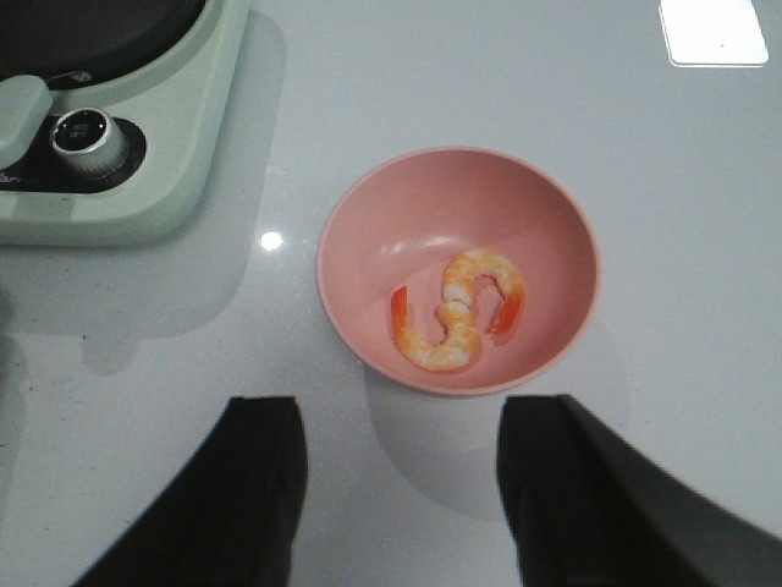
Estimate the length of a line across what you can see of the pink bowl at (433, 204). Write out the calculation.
True size ~ 12.9 cm
Edge pixels: (318, 271), (598, 271)
Apparent size = 598 - 318 = 280 px
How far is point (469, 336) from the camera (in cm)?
29.8
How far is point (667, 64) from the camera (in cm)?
41.5
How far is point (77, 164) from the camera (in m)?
0.308
